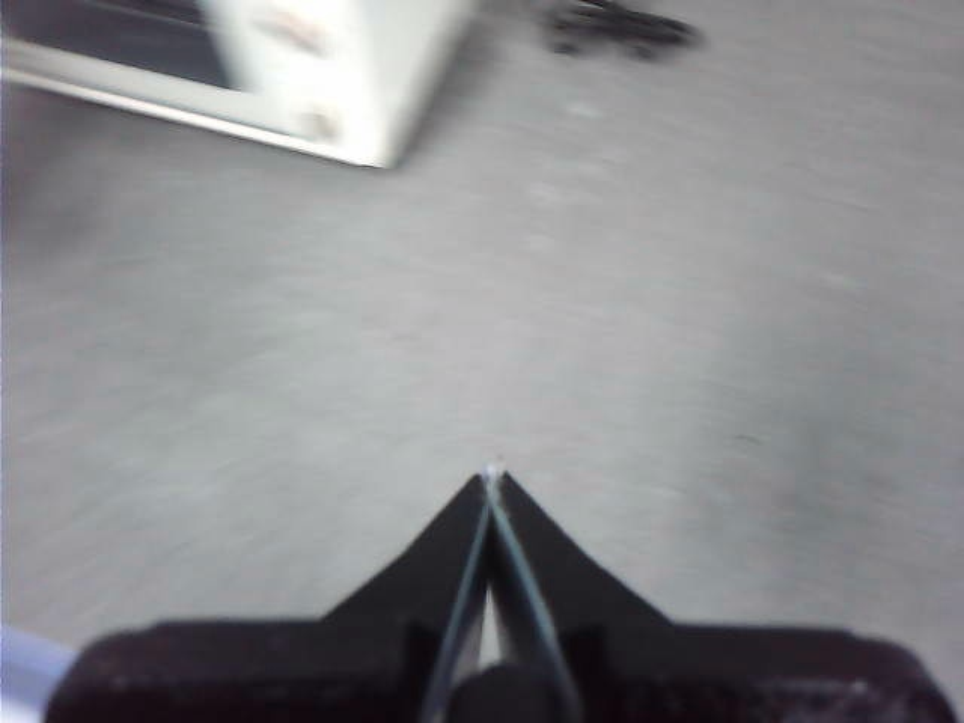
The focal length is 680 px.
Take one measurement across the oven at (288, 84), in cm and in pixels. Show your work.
True size ~ 33.1 cm
Endpoints: (26, 84), (437, 84)
Apparent size = 437 - 26 = 411 px
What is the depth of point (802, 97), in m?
0.594
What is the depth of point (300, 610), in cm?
41.3
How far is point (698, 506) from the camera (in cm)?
44.3
